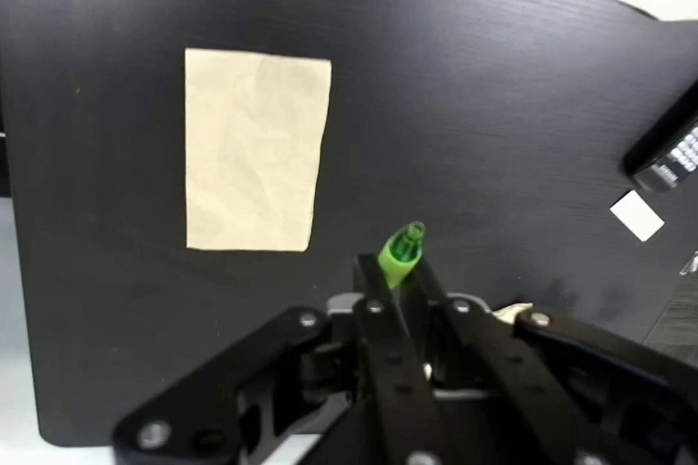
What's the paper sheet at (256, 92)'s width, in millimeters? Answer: Something like 105 mm.
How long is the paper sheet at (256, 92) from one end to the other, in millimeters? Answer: About 164 mm, I think.
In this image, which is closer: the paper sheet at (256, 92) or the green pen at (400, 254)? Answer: The green pen sits closer.
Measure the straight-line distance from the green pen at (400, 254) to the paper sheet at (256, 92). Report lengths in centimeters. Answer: They're about 23.9 cm apart.
